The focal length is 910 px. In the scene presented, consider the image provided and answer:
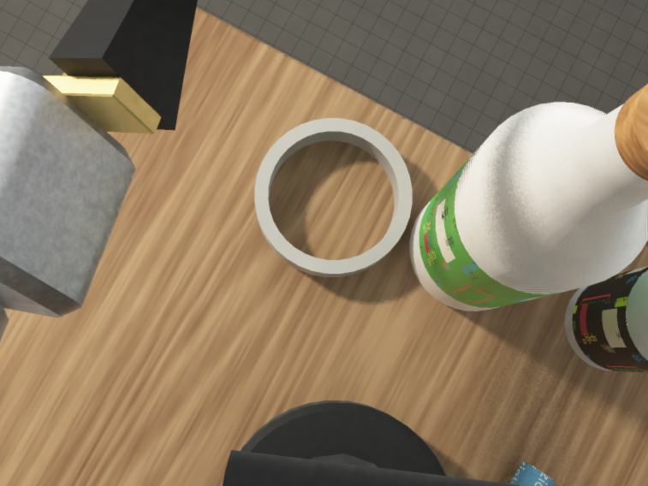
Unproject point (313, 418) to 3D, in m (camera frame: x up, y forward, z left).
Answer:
(-0.097, 0.499, 0.006)

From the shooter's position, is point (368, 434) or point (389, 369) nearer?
point (368, 434)

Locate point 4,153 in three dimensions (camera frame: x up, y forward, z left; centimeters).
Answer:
(2.1, 21.7, 7.6)

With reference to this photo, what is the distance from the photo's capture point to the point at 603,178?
11.29 inches

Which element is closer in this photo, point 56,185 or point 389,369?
point 56,185

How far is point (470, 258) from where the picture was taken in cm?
40.0

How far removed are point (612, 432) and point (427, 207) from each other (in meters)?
0.178

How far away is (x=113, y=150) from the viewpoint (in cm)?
24.9

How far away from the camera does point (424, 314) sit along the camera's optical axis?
54.4cm

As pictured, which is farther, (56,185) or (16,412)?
(16,412)

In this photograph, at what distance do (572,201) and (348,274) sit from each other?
0.765ft

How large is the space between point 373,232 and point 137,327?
0.497 ft

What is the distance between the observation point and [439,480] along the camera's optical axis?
335 millimetres

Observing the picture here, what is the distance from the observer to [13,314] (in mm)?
535

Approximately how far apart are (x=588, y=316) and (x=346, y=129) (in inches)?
6.82

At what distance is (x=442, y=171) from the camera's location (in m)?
0.555

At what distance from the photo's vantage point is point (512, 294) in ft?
1.360
